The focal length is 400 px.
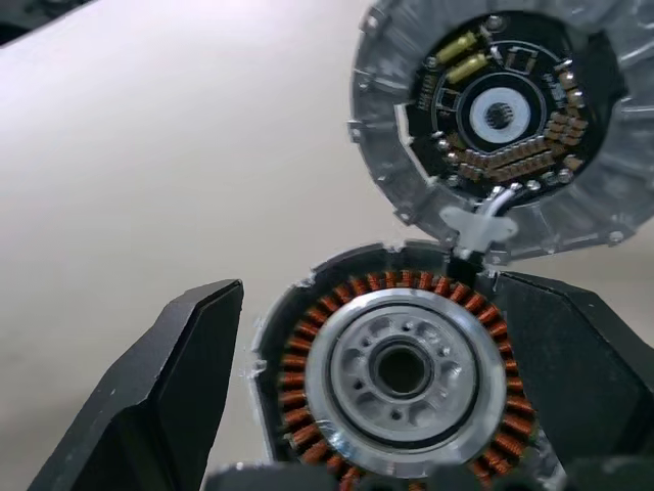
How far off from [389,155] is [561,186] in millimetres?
51

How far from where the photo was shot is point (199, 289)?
0.290 feet

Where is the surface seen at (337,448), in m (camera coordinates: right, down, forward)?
(0.004, 0.055, 0.109)

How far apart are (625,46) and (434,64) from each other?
43 millimetres

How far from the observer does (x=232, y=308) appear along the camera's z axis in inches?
3.69

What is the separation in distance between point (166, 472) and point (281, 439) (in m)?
0.06

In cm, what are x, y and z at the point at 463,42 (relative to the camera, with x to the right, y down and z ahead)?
(3.7, -5.3, 10.4)

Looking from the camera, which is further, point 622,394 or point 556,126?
point 556,126

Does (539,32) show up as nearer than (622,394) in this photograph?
No

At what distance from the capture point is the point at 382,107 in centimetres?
12.3

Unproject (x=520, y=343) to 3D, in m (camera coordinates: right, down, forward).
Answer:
(0.045, 0.022, 0.090)

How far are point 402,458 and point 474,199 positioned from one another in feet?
0.26

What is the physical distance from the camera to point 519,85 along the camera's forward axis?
105mm

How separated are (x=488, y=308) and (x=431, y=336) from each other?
2.1 centimetres

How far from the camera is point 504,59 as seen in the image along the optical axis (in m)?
0.10

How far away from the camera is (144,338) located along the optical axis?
0.07 m

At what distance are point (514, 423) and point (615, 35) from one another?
0.10 meters

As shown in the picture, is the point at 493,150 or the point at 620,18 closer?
the point at 620,18

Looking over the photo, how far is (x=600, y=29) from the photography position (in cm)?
8.7

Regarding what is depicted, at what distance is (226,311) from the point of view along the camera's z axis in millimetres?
89

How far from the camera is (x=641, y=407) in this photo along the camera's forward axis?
0.197 ft
